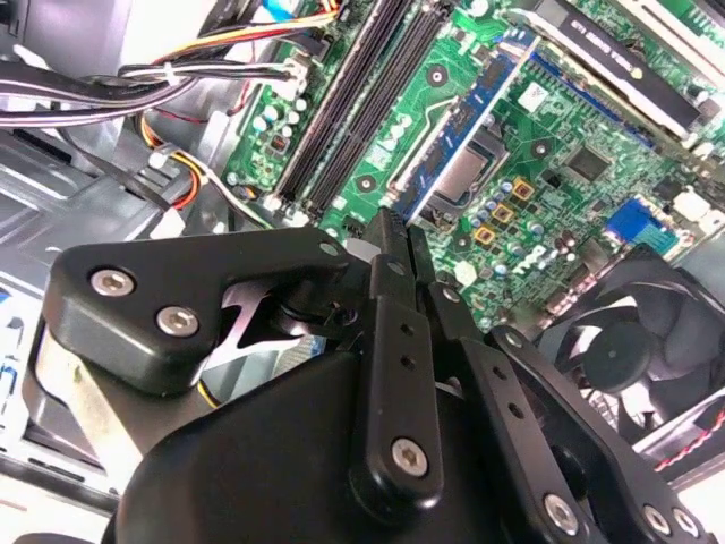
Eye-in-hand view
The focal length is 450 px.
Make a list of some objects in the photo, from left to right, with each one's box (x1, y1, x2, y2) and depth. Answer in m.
black cable bundle: [0, 0, 291, 128], 0.209 m
green motherboard: [225, 0, 725, 330], 0.274 m
black cooling fan: [538, 246, 725, 442], 0.208 m

